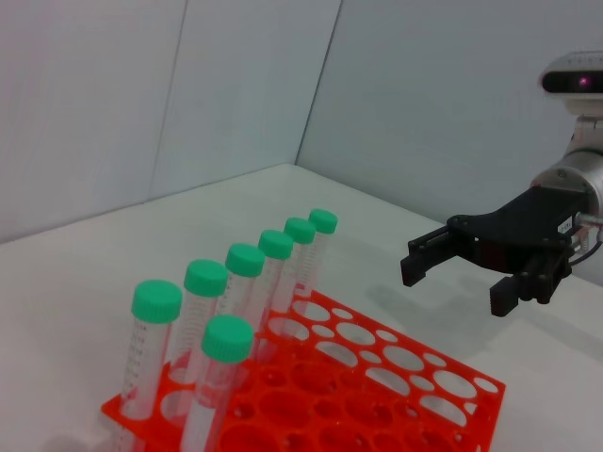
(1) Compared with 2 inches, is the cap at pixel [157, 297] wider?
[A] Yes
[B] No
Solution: [B] No
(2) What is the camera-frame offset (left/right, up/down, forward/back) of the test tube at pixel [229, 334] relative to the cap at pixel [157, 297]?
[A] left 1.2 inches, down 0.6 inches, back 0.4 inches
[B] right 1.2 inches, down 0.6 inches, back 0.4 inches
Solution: [B] right 1.2 inches, down 0.6 inches, back 0.4 inches
